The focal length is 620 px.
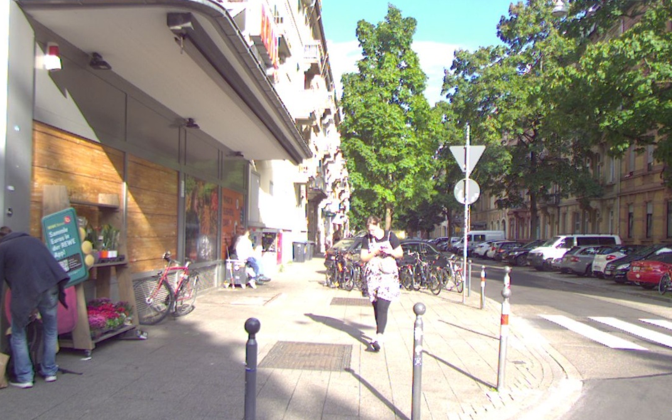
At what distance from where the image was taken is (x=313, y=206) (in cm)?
4150

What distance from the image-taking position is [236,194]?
16857mm

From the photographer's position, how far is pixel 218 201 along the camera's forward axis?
48.5 ft

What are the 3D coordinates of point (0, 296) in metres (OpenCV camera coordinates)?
(-2.87, 0.71, 5.18)

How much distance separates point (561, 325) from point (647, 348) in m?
2.30

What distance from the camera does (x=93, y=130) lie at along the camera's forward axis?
7.88m

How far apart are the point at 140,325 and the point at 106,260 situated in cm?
164

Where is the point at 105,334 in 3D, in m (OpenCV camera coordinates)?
(-2.64, 1.37, 6.96)

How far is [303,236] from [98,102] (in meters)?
28.2

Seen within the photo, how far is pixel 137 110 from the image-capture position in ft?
31.0

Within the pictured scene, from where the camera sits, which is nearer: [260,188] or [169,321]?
[169,321]

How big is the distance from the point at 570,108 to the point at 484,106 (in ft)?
63.1

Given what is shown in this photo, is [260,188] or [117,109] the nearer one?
[117,109]

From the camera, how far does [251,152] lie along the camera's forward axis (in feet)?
56.9

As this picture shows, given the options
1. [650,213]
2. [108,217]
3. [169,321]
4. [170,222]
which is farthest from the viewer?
[650,213]

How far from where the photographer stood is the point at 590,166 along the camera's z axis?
1568 inches

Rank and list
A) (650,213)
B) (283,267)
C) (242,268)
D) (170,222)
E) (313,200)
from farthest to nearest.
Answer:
(313,200)
(650,213)
(283,267)
(242,268)
(170,222)

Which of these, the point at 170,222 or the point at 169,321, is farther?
the point at 170,222

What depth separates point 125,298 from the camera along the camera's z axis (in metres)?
7.94

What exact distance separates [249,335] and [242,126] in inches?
236

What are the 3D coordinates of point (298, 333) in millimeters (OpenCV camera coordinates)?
(-516, 1643, 8537)

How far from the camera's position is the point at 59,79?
276 inches

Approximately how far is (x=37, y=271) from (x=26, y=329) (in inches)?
24.2
